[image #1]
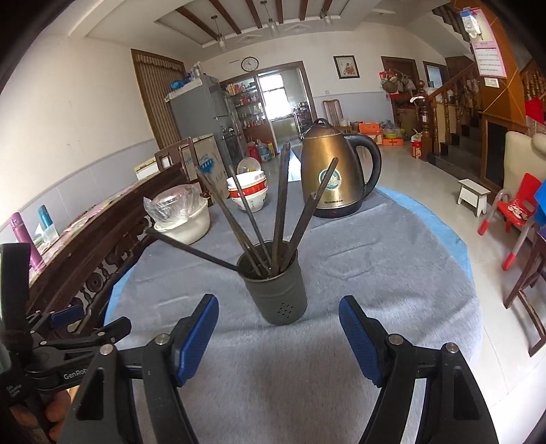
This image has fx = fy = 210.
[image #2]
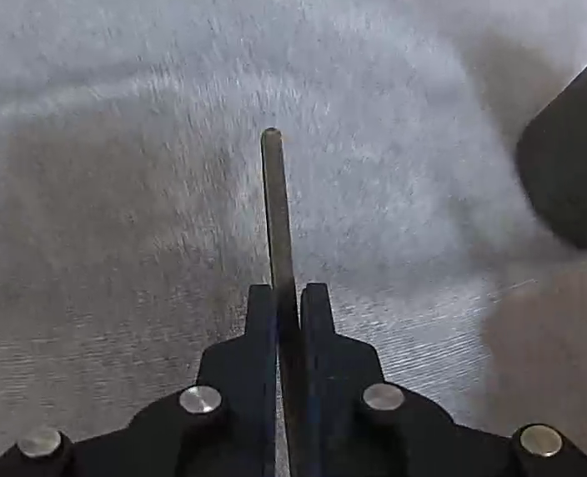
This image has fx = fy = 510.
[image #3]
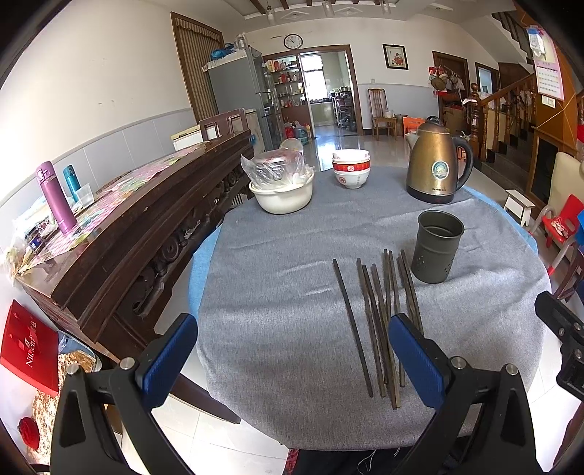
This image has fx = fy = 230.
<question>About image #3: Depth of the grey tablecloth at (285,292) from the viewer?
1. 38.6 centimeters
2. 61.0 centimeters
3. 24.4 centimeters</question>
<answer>1. 38.6 centimeters</answer>
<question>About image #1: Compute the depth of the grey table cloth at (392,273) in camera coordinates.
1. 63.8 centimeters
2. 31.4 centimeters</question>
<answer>2. 31.4 centimeters</answer>
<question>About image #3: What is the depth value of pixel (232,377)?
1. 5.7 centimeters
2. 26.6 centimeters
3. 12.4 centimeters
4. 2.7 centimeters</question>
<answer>2. 26.6 centimeters</answer>
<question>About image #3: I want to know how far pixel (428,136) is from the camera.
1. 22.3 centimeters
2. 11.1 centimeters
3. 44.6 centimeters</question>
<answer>3. 44.6 centimeters</answer>
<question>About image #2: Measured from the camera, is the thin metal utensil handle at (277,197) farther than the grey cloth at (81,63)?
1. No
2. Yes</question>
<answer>1. No</answer>
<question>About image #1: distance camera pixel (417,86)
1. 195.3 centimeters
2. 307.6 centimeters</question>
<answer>2. 307.6 centimeters</answer>
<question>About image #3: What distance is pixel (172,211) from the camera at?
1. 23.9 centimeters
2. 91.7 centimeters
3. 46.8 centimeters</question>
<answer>3. 46.8 centimeters</answer>
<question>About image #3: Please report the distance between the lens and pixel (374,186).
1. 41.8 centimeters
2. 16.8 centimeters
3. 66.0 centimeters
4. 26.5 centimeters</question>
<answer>3. 66.0 centimeters</answer>
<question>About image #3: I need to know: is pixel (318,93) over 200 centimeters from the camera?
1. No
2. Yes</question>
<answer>2. Yes</answer>
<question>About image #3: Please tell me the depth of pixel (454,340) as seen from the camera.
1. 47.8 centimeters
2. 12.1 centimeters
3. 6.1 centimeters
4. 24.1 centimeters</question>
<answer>4. 24.1 centimeters</answer>
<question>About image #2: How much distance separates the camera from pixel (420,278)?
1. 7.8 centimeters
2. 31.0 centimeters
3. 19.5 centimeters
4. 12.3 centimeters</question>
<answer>3. 19.5 centimeters</answer>
